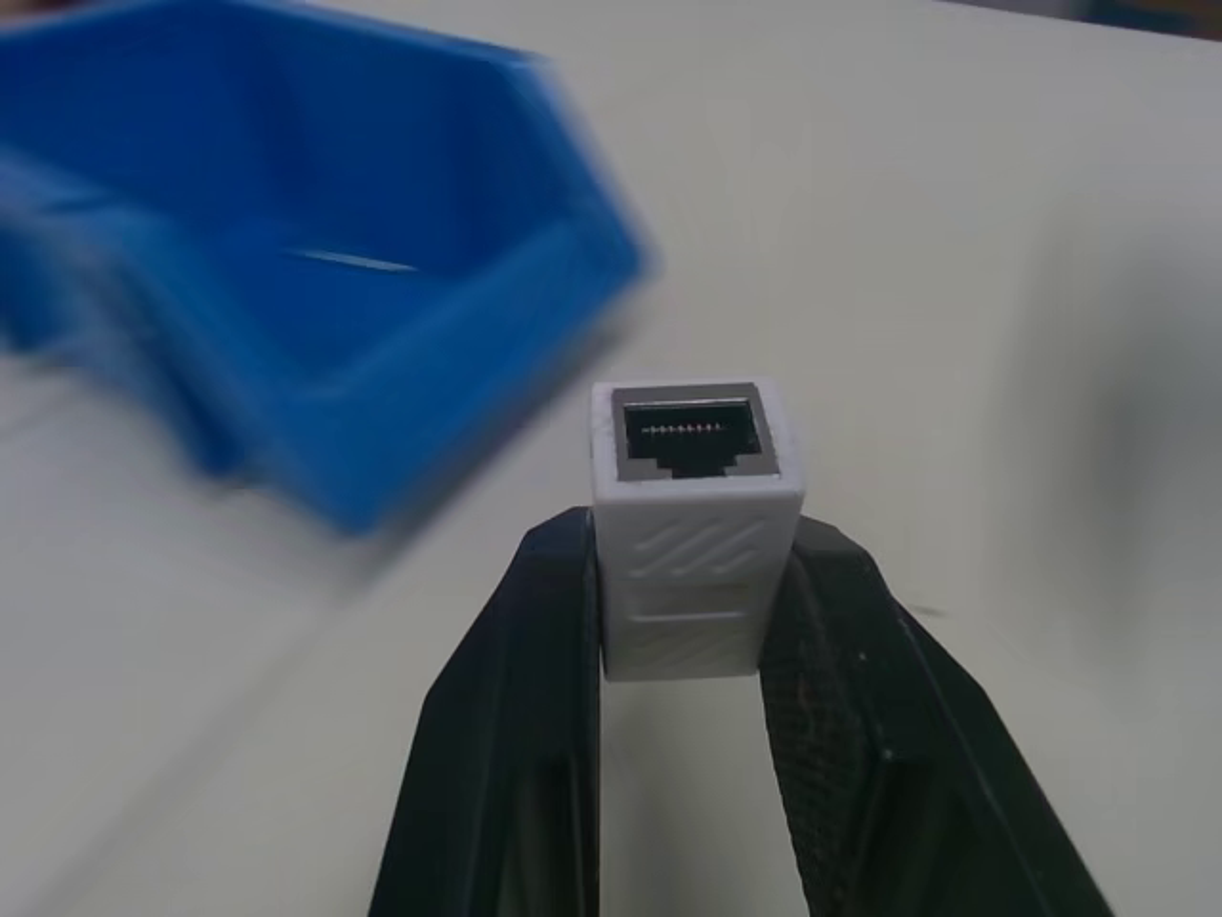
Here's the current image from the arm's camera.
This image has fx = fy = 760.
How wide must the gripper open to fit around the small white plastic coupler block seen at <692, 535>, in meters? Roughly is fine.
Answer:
The real-world width of the small white plastic coupler block seen at <692, 535> is close to 0.02 m.
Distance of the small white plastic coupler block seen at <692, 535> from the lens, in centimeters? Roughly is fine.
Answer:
The z-distance from the camera to the small white plastic coupler block seen at <692, 535> is 8 cm.
